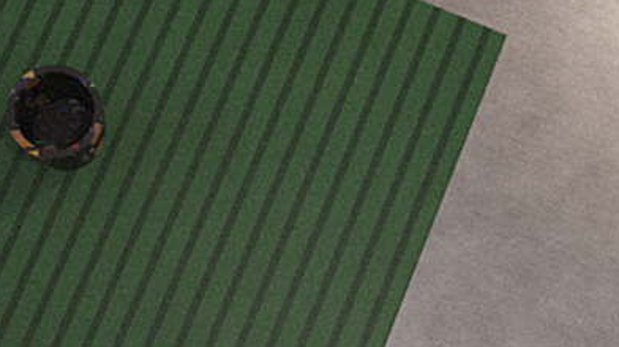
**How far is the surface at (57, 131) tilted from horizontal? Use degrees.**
0

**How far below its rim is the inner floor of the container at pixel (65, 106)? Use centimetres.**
7

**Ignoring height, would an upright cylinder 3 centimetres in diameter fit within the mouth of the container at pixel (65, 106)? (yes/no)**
Yes

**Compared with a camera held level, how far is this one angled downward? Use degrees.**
81

